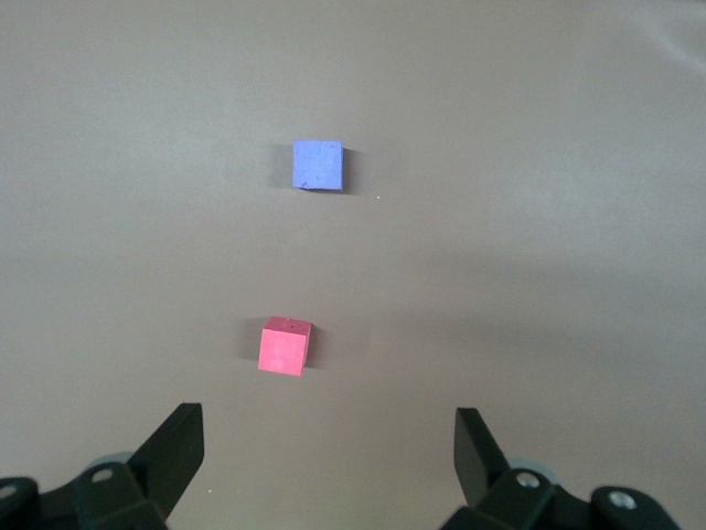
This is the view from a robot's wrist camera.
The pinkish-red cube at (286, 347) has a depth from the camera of 57.9 cm.
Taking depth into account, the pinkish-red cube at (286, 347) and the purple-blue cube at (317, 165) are 24.4 cm apart.
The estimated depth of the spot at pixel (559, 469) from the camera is 66.6 cm.
